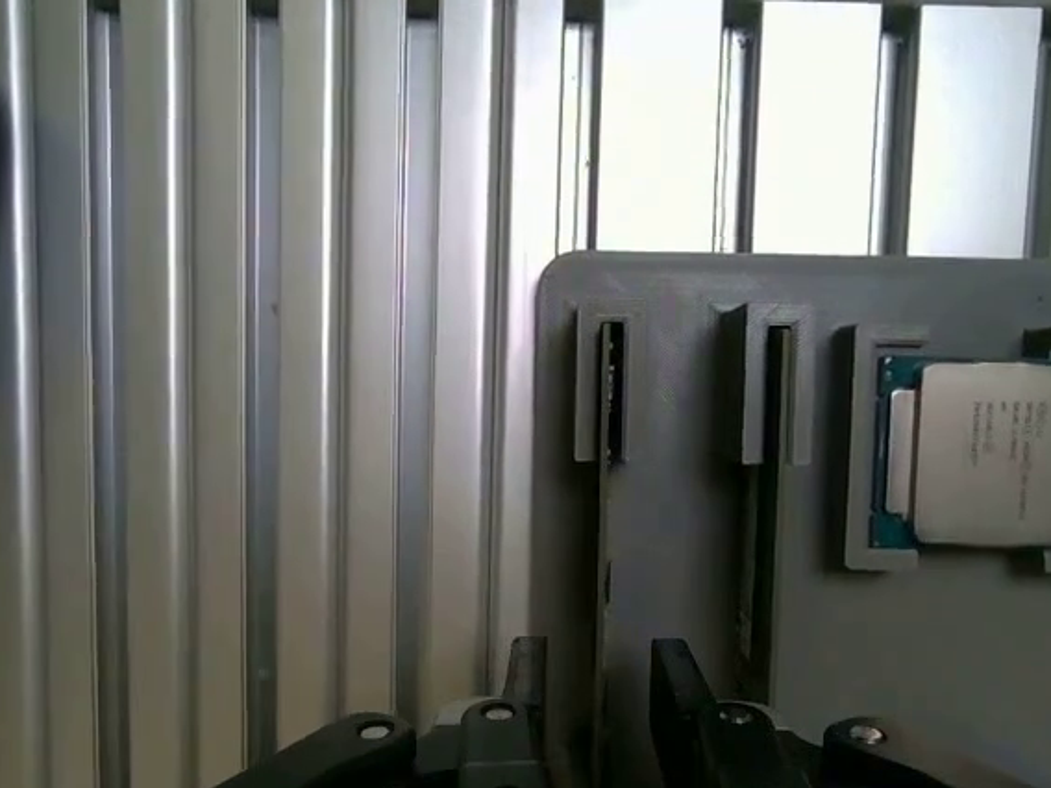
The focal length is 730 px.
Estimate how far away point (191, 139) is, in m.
0.185
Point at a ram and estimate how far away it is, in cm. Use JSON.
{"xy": [604, 557], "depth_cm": 16.6}
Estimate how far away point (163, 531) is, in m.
0.190
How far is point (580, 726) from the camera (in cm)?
18.7
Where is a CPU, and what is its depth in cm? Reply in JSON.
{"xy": [987, 455], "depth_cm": 16.6}
